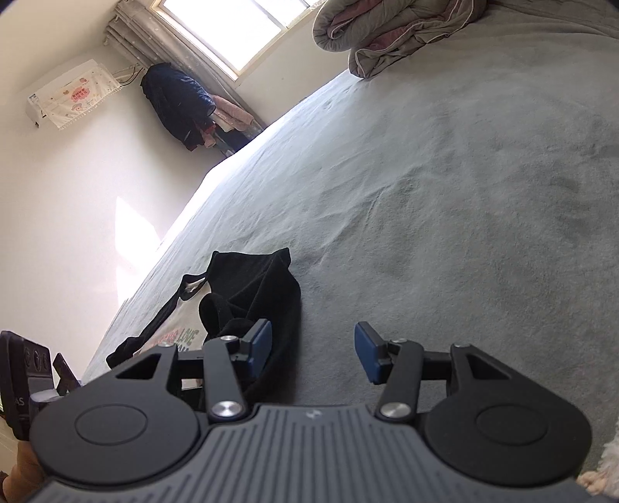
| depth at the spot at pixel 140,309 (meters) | 0.86 |
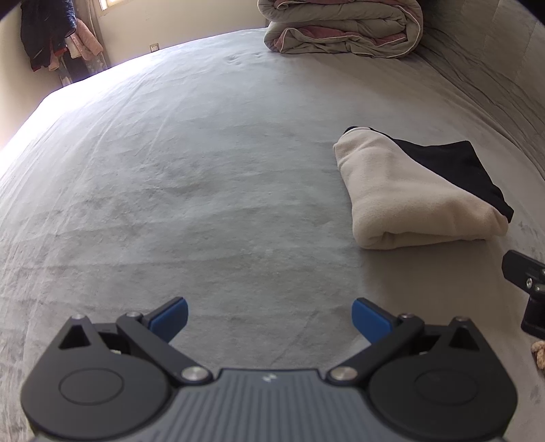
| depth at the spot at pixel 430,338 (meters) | 0.08 |
